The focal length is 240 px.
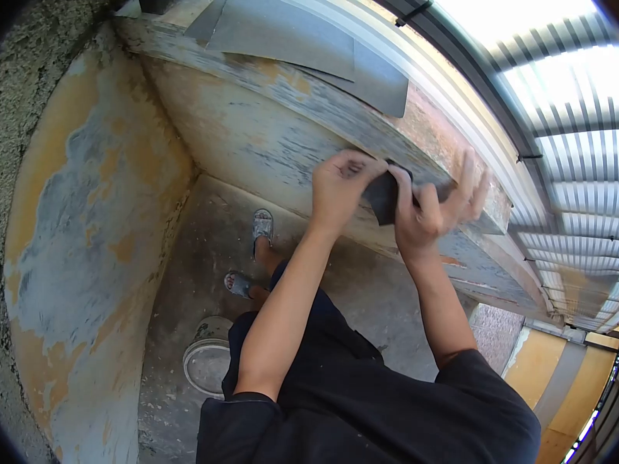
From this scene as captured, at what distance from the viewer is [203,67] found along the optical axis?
20.6 centimetres

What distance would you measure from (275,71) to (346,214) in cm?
19.3

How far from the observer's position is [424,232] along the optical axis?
10.84 inches

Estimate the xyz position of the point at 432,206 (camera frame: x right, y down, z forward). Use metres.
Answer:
(0.148, -0.031, 0.259)

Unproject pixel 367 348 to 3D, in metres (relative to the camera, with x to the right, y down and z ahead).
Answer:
(0.134, 0.270, 0.493)

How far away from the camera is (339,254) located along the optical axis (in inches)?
60.63

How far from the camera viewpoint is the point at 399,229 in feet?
1.024

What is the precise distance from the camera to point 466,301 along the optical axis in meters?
2.085

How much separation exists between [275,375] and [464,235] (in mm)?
482

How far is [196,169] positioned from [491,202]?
3.652 ft

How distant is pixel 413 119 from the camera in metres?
0.226

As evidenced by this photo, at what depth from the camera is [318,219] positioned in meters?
0.317

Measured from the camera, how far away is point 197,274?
47.11 inches

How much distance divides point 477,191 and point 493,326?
3.832 metres

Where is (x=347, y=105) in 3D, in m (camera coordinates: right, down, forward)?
(0.038, -0.127, 0.212)

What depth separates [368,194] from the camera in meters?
0.408

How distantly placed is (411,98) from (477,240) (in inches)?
16.78

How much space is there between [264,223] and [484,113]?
3.767 feet
